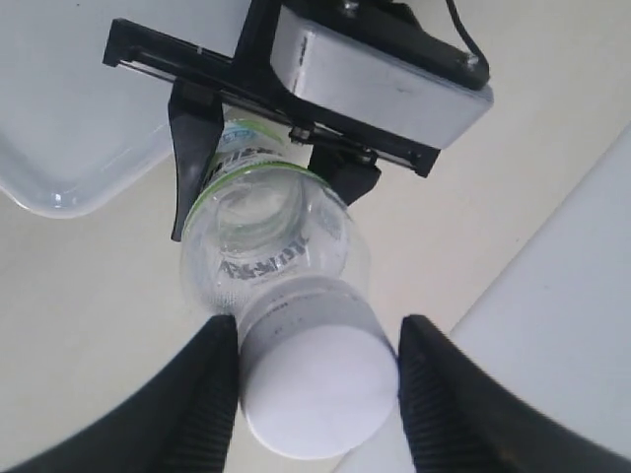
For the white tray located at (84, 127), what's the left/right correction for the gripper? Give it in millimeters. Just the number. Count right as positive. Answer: -136
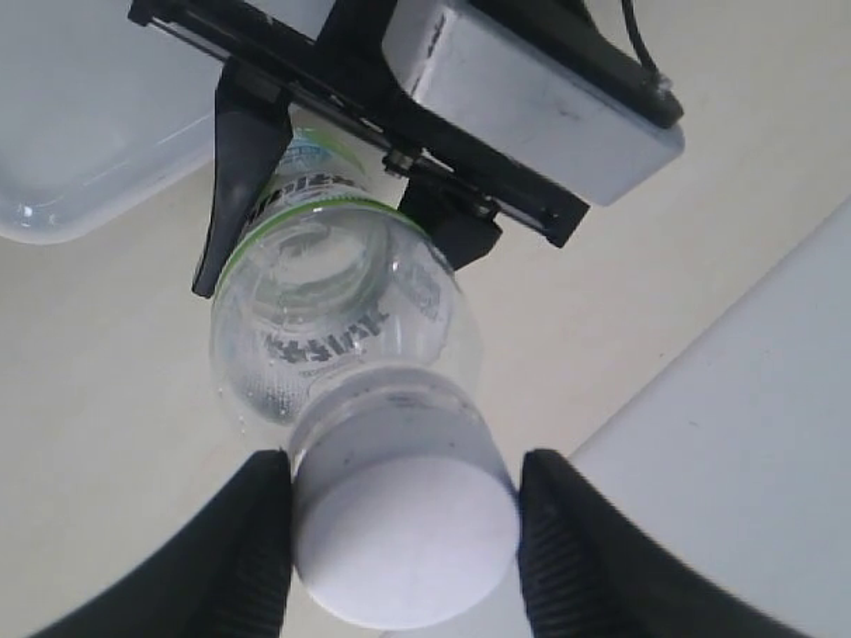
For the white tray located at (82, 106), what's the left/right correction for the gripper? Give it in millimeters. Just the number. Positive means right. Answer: -128
